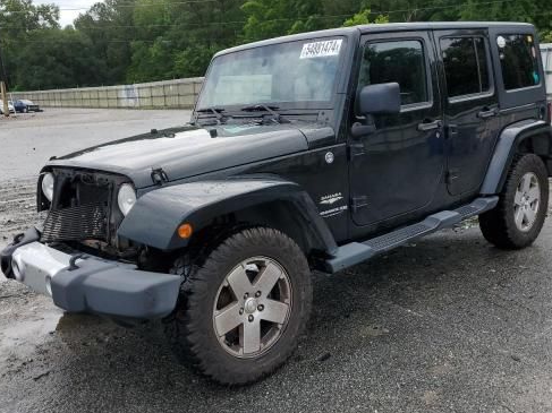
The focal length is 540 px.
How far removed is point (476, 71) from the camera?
14.5 feet

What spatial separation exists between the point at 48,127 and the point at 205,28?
182 ft

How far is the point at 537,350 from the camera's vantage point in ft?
10.5

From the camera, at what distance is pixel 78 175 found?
3.13 m

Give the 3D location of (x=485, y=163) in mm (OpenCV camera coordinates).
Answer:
(1763, -363, 4545)

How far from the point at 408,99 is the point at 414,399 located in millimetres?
2073

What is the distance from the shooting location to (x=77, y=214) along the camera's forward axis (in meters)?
3.12

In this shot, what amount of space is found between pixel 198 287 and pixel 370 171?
1.51 m

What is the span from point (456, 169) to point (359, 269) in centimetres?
120

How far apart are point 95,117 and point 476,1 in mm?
30299

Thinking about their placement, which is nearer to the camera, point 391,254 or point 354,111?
point 354,111

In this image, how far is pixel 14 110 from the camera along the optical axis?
48.1 m

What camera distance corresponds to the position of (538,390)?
280 centimetres

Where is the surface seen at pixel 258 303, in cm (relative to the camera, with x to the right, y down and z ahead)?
(-9, 52, 290)

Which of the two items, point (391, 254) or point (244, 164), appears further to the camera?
point (391, 254)

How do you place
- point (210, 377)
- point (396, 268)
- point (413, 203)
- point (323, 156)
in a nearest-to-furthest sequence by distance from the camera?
point (210, 377)
point (323, 156)
point (413, 203)
point (396, 268)

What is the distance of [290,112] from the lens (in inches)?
141

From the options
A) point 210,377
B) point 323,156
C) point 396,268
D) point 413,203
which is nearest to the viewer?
point 210,377

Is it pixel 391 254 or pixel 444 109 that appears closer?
pixel 444 109

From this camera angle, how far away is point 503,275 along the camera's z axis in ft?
14.5

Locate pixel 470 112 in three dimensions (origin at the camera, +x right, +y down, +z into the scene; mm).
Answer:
(1554, -750, 4298)

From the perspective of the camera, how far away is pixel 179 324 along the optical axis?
2.63 metres

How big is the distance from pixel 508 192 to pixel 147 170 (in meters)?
3.19
